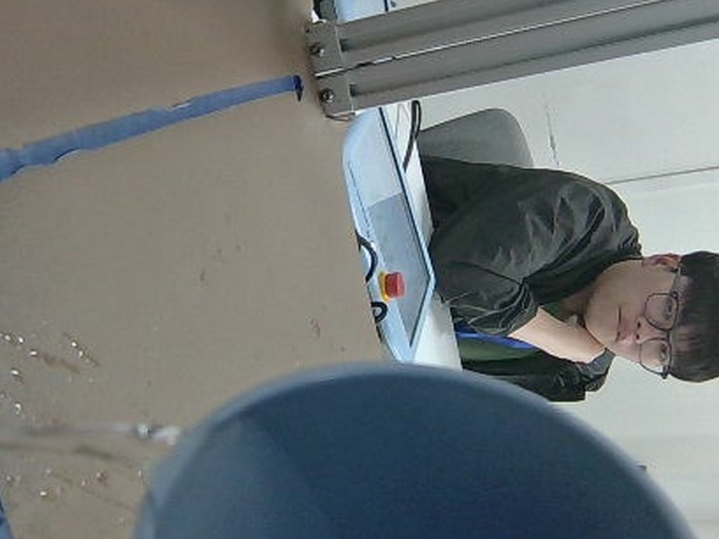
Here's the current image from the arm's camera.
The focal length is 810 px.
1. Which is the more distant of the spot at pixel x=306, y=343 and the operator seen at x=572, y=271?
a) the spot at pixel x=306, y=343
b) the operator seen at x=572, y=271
b) the operator seen at x=572, y=271
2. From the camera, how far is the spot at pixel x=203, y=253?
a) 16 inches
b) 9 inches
a) 16 inches
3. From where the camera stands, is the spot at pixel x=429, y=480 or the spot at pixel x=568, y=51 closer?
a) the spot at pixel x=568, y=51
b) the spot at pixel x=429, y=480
b) the spot at pixel x=429, y=480
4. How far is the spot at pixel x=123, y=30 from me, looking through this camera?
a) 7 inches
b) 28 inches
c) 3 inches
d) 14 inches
d) 14 inches
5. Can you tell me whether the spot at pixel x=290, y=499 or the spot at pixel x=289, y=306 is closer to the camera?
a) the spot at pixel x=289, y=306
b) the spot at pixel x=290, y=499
b) the spot at pixel x=290, y=499
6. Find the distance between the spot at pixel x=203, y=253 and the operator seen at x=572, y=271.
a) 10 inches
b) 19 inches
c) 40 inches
c) 40 inches
